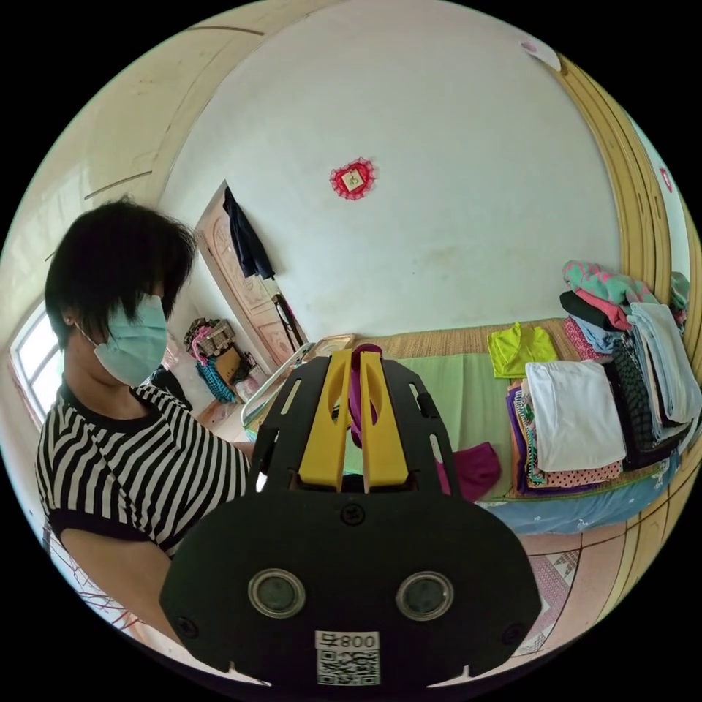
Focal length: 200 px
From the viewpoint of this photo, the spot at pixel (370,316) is one hundred eighty-eight centimetres away.
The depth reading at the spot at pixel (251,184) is one hundred forty-seven centimetres.
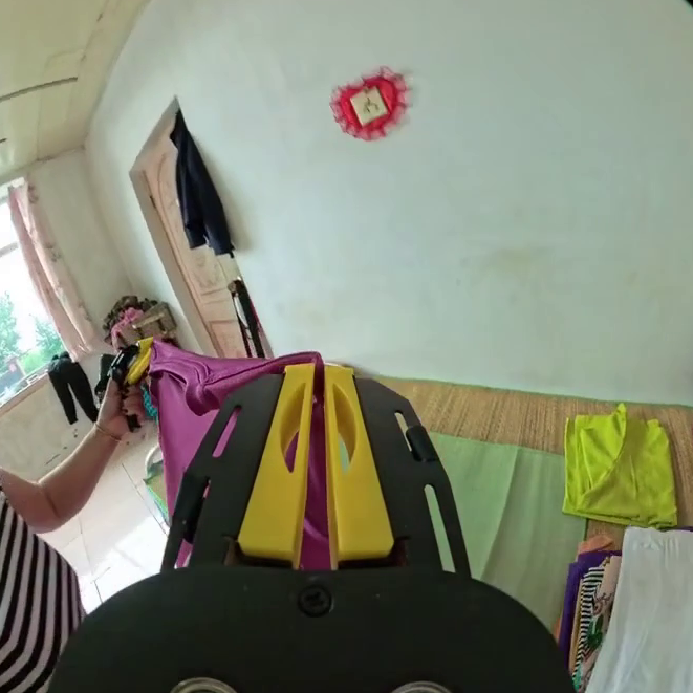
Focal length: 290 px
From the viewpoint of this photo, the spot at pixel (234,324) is two hundred fifty centimetres away.
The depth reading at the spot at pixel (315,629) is four centimetres.
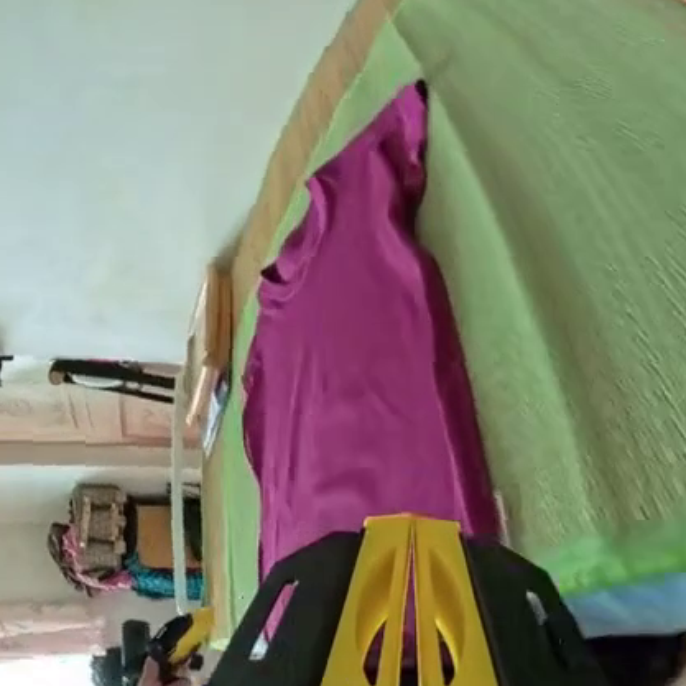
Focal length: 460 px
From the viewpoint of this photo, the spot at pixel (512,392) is thirty-five centimetres away.
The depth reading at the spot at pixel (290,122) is one hundred twenty-one centimetres.
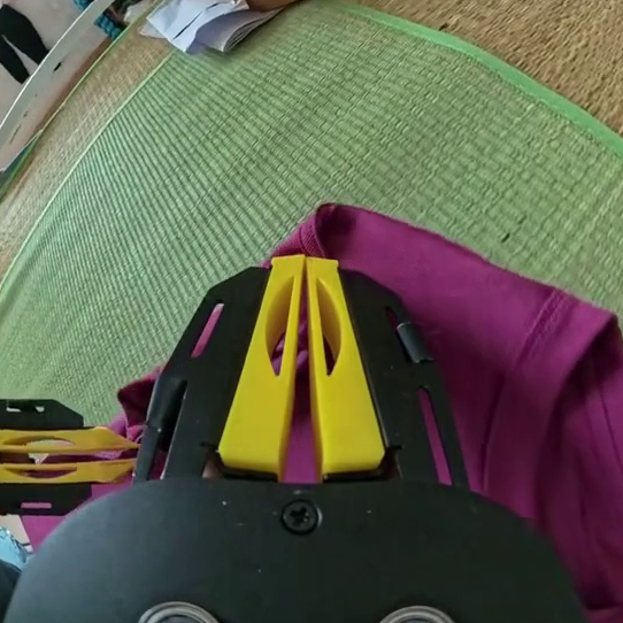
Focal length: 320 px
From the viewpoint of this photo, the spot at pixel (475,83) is twenty-one centimetres away.
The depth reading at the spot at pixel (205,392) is seven centimetres.
